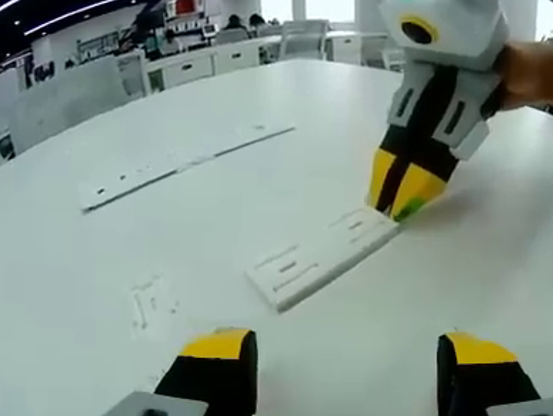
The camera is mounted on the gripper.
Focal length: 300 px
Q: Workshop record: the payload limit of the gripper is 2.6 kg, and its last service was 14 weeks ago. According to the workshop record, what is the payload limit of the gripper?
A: 2.6 kg
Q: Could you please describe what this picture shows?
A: The picture shows a grey, black and yellow gripper reaching towards a white slotted piece on a white table, with two more yellow-tipped fingers at the bottom edge and an office in the background.
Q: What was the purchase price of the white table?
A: The price of the table cannot be determined from the photo.
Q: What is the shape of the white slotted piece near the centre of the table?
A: It is a flat, elongated rectangular shape.
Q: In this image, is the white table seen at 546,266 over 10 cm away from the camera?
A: Yes.
